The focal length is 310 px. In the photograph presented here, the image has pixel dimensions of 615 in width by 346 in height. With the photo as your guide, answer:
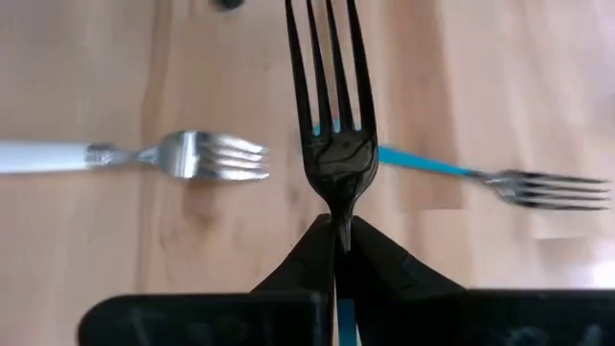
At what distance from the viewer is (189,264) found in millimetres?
160

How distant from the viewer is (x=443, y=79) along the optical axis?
0.672 feet

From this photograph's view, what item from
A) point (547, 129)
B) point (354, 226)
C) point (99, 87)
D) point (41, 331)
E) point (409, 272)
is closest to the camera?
point (409, 272)

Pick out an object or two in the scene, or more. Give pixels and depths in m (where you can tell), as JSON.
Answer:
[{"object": "teal handle", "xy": [338, 322]}, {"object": "teal-handled fork", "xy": [423, 163], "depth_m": 0.189}]

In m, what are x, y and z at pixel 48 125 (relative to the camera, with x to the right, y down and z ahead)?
(-0.140, -0.026, 0.164)

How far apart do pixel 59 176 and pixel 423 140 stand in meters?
0.203

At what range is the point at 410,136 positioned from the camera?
19.2cm

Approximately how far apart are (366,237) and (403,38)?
0.169 metres

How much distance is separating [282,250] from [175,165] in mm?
73

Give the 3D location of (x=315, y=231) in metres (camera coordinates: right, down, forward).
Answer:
(0.001, 0.016, 0.090)

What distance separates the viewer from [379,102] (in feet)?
0.638

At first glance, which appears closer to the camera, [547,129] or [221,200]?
[221,200]

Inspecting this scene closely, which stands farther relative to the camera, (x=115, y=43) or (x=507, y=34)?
(x=507, y=34)

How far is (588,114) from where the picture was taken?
0.215 meters

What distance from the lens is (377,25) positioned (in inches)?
8.12

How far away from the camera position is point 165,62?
18.0 cm

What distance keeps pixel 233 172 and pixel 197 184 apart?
0.80 inches

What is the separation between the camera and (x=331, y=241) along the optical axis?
83 mm
